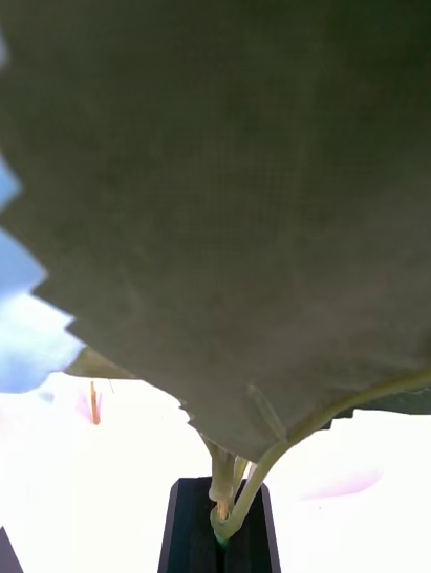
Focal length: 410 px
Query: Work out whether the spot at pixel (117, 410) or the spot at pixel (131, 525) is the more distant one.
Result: The spot at pixel (131, 525)
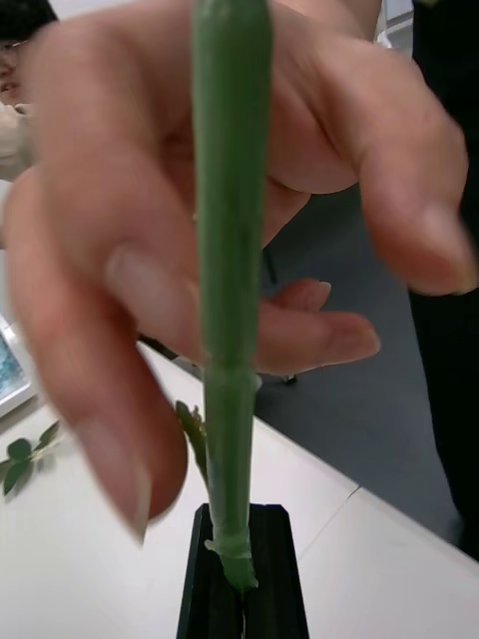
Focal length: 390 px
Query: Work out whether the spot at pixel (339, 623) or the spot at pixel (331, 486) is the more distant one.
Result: The spot at pixel (331, 486)
